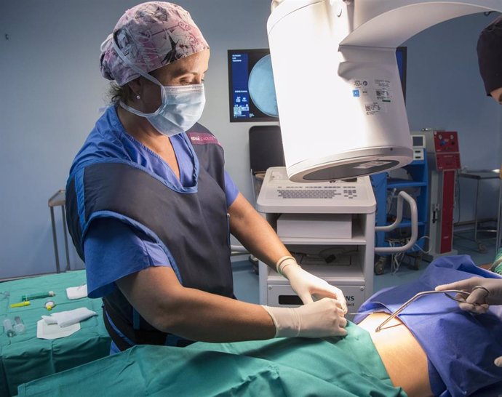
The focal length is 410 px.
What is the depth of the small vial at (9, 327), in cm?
146.9
